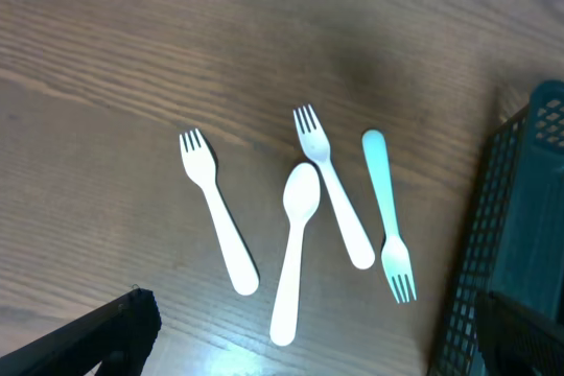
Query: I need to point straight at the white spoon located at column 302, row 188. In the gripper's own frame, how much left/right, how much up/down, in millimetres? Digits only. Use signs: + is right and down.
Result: (-8, 65)
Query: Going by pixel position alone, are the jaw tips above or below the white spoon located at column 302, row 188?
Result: below
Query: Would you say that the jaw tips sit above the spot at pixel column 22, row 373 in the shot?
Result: yes
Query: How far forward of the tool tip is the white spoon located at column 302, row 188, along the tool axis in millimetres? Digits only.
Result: 208
